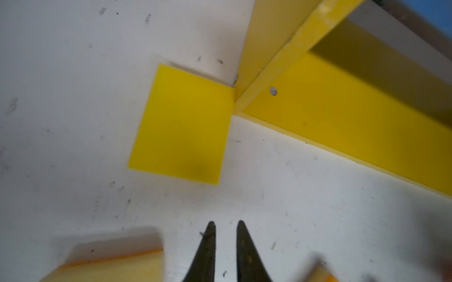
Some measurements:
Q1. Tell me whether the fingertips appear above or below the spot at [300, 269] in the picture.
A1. The fingertips appear above the spot at [300, 269] in the picture.

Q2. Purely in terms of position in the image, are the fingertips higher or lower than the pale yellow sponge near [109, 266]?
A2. The fingertips are higher in the image.

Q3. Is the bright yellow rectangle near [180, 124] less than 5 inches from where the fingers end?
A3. yes

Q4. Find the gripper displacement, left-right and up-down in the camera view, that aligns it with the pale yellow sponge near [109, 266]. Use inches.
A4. I'd say 3.0 inches left and 1.3 inches down.

